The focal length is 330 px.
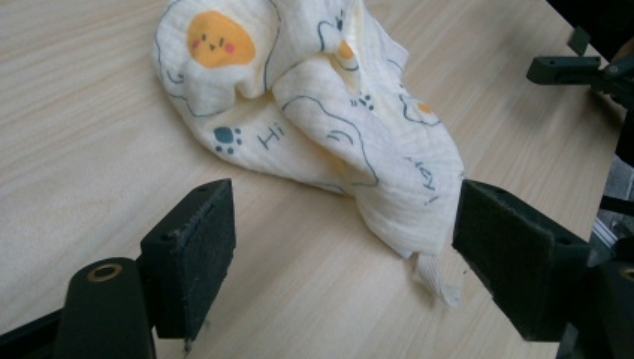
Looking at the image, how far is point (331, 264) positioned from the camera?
0.552 feet

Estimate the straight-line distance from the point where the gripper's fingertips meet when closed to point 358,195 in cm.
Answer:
5.0

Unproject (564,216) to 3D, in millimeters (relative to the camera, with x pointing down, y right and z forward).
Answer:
(28, 191, 249)

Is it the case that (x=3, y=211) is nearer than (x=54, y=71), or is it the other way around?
(x=3, y=211)

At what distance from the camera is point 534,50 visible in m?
0.320

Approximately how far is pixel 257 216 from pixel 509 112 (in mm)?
229

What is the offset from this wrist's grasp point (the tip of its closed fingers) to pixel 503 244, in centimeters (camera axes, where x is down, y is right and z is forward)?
(0.9, 3.7, -3.3)

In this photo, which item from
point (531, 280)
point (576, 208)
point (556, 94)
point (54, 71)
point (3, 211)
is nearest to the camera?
point (531, 280)

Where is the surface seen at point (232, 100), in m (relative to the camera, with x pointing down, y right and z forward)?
(-0.038, -0.041, 0.157)

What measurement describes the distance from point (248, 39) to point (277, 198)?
3.18 inches

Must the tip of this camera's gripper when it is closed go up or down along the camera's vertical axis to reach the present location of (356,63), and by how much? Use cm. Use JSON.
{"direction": "up", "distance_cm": 6.3}

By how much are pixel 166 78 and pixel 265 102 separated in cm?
4.8

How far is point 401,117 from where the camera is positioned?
0.629 ft

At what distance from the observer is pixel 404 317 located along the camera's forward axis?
0.173 meters

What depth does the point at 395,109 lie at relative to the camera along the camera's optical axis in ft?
0.636

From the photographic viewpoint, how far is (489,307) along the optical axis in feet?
0.639

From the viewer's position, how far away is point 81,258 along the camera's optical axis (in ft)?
0.430

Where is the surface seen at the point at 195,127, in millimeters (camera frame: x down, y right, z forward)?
(-25, -59, 157)

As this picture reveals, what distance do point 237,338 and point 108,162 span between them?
3.87 inches

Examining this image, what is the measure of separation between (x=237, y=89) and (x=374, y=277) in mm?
122

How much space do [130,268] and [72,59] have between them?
14.4 cm

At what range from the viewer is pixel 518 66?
11.77 inches

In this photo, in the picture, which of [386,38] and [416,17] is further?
[416,17]

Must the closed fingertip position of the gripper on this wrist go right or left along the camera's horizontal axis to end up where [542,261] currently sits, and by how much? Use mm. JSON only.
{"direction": "right", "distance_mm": 38}

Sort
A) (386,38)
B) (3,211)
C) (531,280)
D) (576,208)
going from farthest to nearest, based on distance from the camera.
(576,208)
(386,38)
(3,211)
(531,280)

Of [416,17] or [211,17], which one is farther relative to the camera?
[416,17]

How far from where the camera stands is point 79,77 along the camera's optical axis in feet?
0.509
